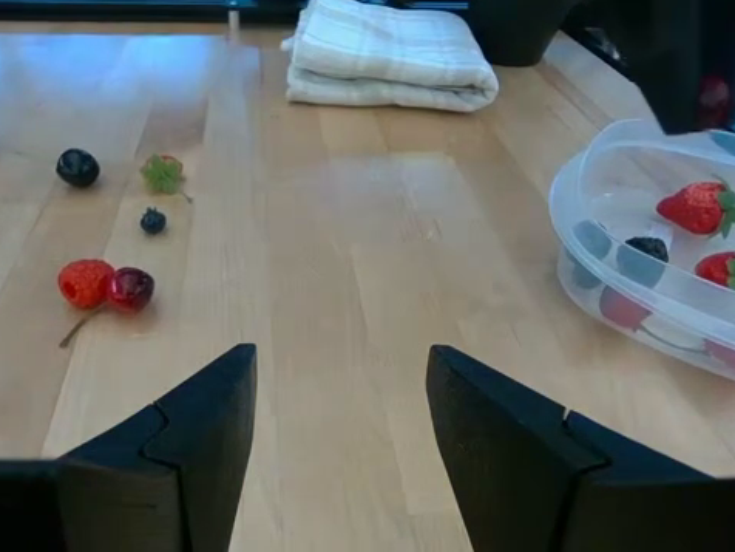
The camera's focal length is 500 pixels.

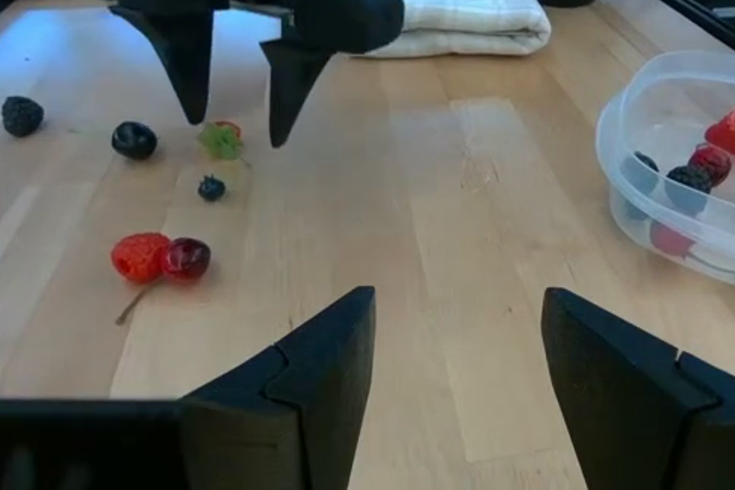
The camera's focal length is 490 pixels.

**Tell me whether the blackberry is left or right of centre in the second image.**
right

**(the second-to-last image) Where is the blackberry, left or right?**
left

